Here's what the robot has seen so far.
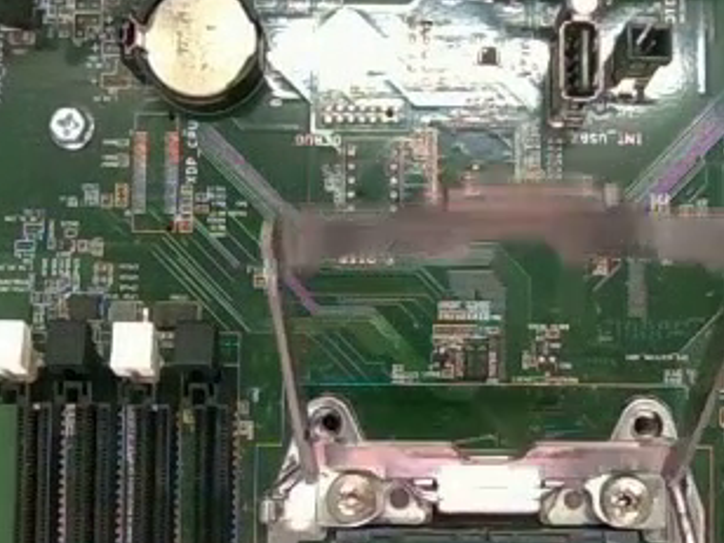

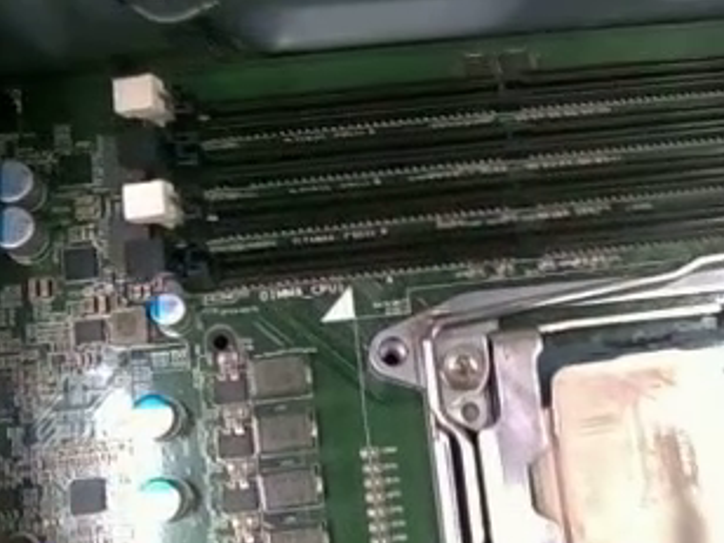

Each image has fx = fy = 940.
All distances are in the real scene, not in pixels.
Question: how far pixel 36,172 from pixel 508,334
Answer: Approximately 3.8 inches.

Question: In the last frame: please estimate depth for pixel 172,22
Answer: Approximately 7.0 inches.

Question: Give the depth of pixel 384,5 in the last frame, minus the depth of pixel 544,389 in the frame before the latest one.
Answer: 1.0 inches.

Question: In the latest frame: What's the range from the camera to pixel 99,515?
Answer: Approximately 6.8 inches.

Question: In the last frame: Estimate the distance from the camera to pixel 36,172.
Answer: Approximately 7.3 inches.

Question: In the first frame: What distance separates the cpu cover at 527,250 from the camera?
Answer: Approximately 6.5 inches.

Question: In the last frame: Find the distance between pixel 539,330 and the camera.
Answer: Approximately 6.9 inches.

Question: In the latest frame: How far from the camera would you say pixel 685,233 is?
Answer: Approximately 7.1 inches.

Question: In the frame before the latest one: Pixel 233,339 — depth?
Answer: Approximately 6.5 inches.

